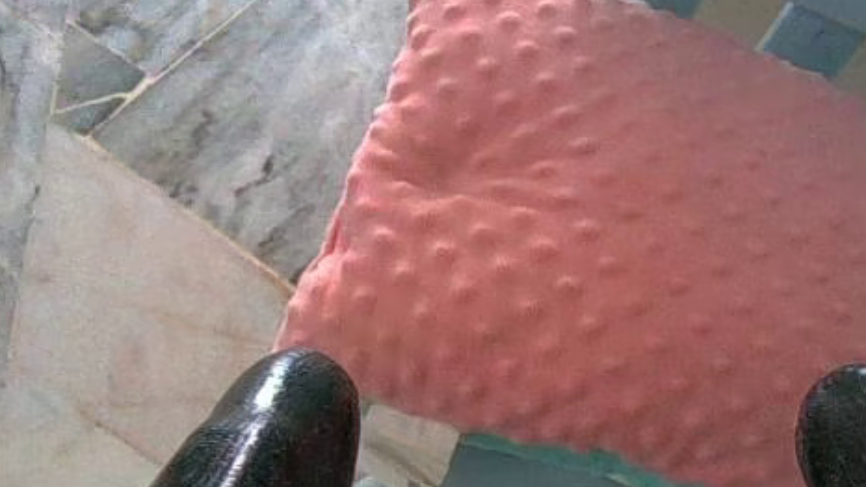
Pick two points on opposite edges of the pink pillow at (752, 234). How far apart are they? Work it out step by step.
Actual size ≈ 21.0 cm
Endpoints: (670, 476), (808, 74)
Size in the image = √((808 - 670)² + (476 - 74)²) = 425 px
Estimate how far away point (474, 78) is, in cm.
34.7
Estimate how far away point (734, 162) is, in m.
0.34
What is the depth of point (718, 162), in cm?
33.6
